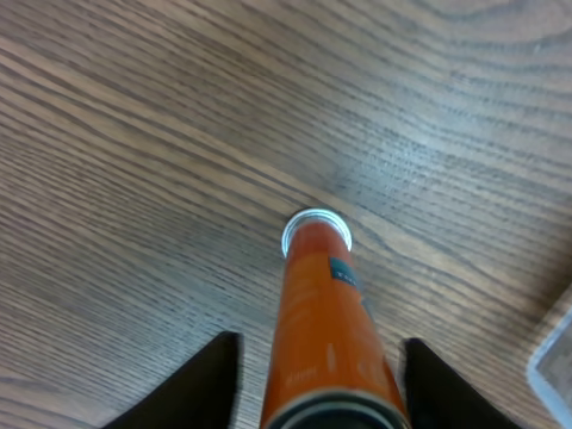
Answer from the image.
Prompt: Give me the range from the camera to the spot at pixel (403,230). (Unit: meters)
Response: about 0.191m

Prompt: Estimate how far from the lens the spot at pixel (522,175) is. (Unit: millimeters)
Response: about 182mm

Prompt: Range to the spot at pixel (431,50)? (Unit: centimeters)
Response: about 17.4cm

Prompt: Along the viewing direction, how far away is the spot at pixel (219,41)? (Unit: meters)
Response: about 0.179m

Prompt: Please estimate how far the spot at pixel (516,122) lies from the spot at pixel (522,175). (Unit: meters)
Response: about 0.027m

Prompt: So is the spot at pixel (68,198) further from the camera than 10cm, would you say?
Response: yep

